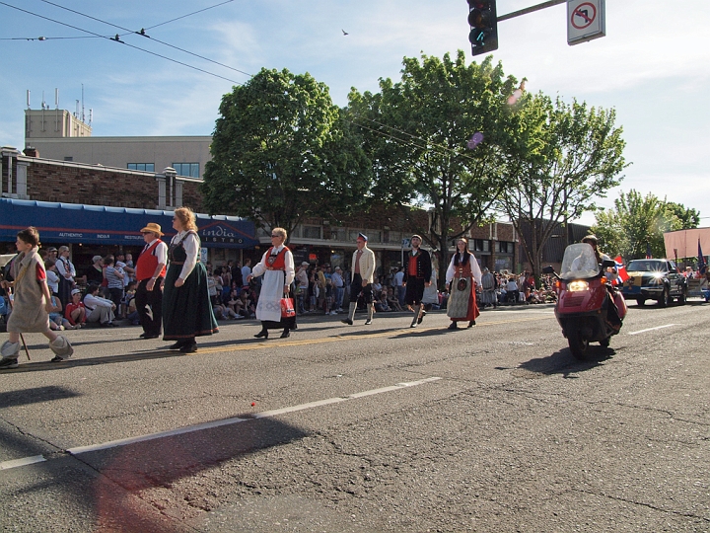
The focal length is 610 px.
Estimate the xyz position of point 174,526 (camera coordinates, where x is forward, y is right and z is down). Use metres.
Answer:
(2.93, -0.87, 1.25)

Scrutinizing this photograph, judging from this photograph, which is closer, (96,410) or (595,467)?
(595,467)

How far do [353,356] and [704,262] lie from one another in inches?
1169

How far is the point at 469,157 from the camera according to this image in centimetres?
2902

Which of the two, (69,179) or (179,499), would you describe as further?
(69,179)

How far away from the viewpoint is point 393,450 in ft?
13.5

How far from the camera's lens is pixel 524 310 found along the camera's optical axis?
20188mm

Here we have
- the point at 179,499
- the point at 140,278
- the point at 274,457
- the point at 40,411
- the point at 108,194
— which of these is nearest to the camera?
the point at 179,499

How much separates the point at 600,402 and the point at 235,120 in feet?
63.4

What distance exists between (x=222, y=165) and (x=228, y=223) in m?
3.65

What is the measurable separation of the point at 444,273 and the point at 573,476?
1058 inches

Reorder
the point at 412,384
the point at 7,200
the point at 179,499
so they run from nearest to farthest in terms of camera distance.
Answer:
the point at 179,499
the point at 412,384
the point at 7,200

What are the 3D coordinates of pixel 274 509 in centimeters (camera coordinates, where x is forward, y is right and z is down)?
(316, -42, 126)

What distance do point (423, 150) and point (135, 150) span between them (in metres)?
28.0

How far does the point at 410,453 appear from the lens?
13.3ft

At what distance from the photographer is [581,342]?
7934mm

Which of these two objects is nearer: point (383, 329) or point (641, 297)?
point (383, 329)

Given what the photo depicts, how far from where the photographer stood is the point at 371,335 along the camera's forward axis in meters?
10.6

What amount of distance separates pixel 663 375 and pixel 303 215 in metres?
18.7

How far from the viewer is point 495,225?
45.4m

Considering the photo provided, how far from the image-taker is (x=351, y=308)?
12.8 metres

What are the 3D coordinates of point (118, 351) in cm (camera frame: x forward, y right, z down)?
(802, -311, 112)

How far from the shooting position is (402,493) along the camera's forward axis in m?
3.43
